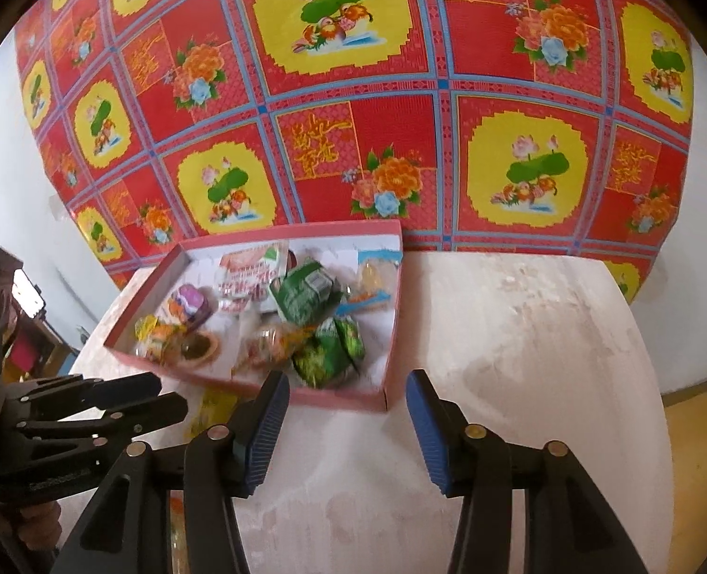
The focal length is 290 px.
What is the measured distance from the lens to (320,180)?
25.1cm

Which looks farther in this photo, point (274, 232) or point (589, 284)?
point (274, 232)

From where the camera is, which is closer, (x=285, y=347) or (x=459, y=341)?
(x=285, y=347)

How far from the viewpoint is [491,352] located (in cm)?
18.2

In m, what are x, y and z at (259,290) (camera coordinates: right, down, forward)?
(-0.078, 0.003, 0.234)

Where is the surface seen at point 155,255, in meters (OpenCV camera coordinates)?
(-0.289, -0.050, 0.351)

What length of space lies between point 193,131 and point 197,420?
257mm

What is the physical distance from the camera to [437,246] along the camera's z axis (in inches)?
11.01

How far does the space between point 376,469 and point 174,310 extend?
23.3 cm

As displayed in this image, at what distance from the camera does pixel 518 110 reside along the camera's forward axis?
0.167 meters

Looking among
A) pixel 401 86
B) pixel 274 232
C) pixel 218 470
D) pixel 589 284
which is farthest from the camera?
pixel 274 232

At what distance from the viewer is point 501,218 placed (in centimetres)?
23.9

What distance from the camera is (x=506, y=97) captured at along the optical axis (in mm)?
162

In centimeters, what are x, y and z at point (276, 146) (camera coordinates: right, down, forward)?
(-6.8, -12.6, 23.1)

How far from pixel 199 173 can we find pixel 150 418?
24.2 centimetres

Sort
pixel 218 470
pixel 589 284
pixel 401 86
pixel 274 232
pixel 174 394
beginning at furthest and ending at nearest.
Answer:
1. pixel 274 232
2. pixel 589 284
3. pixel 401 86
4. pixel 174 394
5. pixel 218 470

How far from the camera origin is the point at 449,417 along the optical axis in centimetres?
8.3

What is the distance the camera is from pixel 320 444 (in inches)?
6.16

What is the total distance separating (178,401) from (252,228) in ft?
0.689

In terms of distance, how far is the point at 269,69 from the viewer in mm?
179

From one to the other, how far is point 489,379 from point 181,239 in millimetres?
369

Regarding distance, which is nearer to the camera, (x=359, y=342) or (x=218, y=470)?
(x=218, y=470)

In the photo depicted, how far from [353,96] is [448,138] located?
0.267 ft
